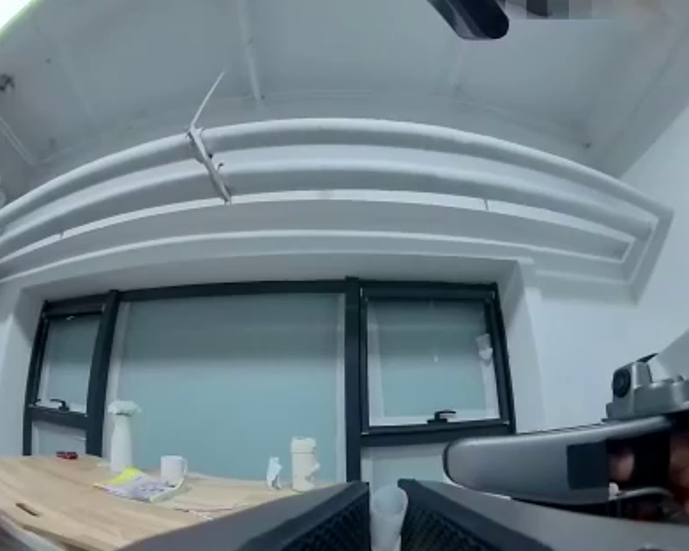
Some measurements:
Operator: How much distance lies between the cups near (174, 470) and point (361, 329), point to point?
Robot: I'd say 1.06 m.
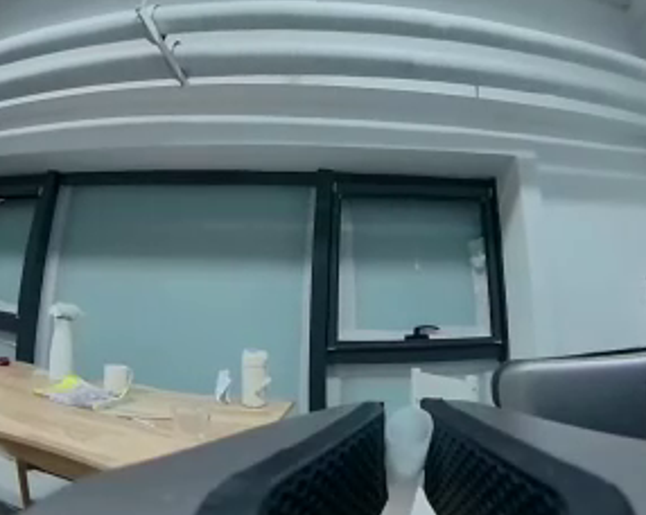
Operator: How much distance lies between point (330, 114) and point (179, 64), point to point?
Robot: I'd say 0.67 m.
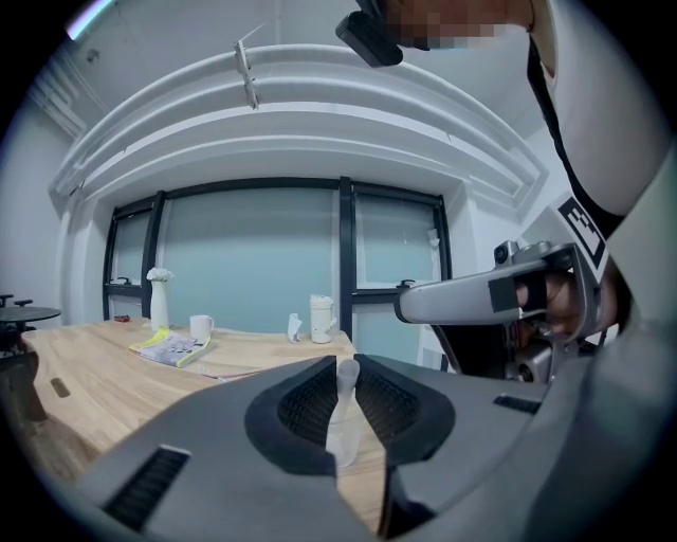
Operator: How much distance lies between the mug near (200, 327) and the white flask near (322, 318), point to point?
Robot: I'd say 0.49 m.
